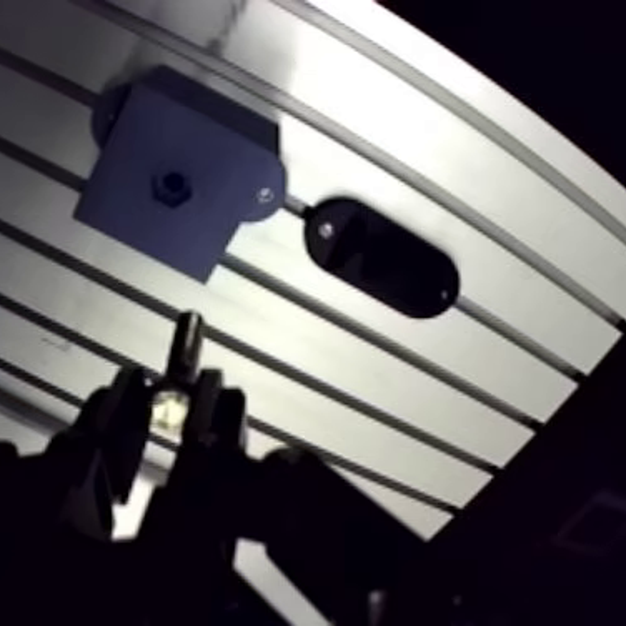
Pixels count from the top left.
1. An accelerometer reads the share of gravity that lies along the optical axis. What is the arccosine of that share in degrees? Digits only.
29
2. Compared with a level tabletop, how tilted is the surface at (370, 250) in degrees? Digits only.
15
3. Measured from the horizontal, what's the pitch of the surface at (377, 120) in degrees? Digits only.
0
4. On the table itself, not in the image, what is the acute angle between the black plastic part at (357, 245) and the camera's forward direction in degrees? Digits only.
54
